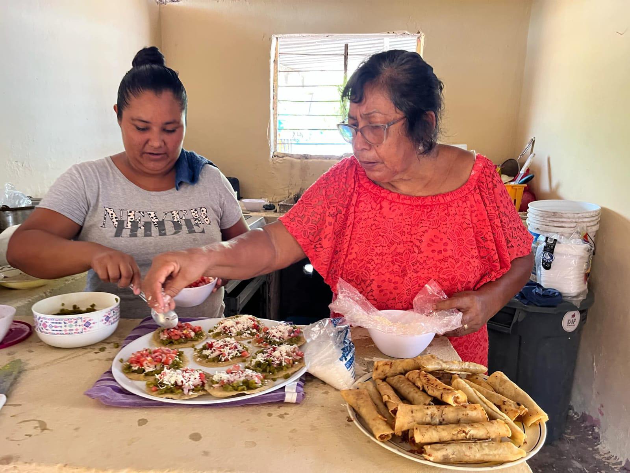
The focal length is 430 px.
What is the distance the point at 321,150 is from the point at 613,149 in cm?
229

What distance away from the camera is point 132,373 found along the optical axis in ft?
3.39

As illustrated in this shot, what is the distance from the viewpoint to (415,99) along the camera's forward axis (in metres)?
1.26

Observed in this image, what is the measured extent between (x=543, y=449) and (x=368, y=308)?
199 cm

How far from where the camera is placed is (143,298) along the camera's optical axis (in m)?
1.54

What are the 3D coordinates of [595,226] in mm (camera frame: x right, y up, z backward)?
(1546, 53, -2371)

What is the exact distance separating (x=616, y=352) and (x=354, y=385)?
196 cm

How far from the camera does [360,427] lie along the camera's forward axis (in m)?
0.83

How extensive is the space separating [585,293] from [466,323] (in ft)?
5.11

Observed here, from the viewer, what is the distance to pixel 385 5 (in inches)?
136

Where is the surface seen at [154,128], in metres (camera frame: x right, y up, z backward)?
(-0.56, 0.37, -1.49)

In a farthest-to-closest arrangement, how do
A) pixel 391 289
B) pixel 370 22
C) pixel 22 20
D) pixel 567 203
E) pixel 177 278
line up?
1. pixel 370 22
2. pixel 567 203
3. pixel 22 20
4. pixel 391 289
5. pixel 177 278

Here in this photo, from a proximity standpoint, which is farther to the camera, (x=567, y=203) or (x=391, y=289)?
(x=567, y=203)

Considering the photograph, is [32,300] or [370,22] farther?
[370,22]

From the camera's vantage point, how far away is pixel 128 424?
0.87 metres

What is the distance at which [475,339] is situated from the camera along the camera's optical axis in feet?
4.87

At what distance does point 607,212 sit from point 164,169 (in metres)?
2.28

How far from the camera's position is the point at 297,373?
1038 mm

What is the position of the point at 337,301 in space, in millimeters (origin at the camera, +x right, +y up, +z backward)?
(62, -181, -1205)

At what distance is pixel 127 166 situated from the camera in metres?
1.60

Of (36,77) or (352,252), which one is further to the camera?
(36,77)

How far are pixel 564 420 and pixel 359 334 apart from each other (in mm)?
1944

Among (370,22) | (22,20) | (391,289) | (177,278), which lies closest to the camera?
(177,278)
